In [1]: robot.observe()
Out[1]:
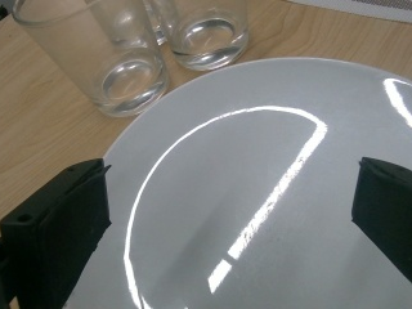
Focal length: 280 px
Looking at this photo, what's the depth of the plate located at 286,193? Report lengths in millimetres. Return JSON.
{"answer_mm": 146}
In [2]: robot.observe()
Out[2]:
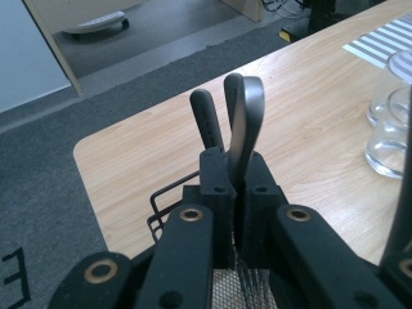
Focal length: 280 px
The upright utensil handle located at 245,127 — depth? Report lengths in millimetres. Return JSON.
{"answer_mm": 72}
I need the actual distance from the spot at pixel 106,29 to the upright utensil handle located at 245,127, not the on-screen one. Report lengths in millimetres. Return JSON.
{"answer_mm": 2071}
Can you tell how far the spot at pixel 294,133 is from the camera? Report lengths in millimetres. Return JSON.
{"answer_mm": 393}
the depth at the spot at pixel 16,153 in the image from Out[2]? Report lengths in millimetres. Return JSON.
{"answer_mm": 1230}
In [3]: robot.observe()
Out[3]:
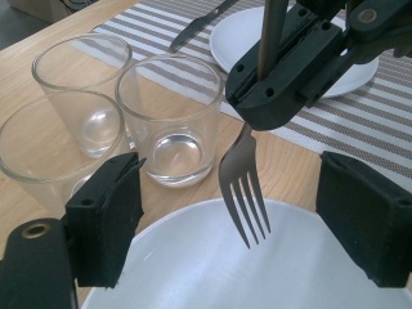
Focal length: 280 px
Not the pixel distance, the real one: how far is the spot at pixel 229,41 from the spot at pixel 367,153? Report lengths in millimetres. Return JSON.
{"answer_mm": 212}
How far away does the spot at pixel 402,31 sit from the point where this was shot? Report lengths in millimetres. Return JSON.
{"answer_mm": 86}
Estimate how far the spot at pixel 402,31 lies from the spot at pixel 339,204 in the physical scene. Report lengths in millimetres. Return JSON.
{"answer_mm": 56}
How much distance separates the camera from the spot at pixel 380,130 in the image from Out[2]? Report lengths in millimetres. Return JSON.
{"answer_mm": 319}
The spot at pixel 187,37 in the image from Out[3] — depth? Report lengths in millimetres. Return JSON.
{"answer_mm": 377}
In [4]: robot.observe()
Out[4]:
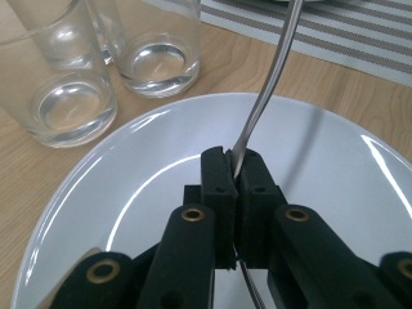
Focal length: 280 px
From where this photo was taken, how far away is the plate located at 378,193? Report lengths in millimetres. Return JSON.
{"answer_mm": 149}
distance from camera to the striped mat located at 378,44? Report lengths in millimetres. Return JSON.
{"answer_mm": 239}
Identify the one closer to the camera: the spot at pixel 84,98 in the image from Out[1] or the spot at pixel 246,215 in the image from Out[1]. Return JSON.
{"answer": "spot at pixel 246,215 in the image from Out[1]"}
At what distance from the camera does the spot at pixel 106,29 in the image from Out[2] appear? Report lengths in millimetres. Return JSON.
{"answer_mm": 1847}
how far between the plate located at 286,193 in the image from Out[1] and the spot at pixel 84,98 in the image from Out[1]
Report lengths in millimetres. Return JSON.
{"answer_mm": 182}
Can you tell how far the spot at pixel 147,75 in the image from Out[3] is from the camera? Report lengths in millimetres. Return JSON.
{"answer_mm": 223}
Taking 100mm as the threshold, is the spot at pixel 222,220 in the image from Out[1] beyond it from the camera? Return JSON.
{"answer": true}
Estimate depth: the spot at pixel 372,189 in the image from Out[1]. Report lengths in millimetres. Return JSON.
{"answer_mm": 84}
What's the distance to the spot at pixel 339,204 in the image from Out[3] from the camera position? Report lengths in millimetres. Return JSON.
{"answer_mm": 91}
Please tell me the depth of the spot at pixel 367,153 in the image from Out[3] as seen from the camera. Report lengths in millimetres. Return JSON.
{"answer_mm": 261}
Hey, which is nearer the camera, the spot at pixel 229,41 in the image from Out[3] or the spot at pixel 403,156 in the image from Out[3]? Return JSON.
{"answer": "spot at pixel 403,156 in the image from Out[3]"}
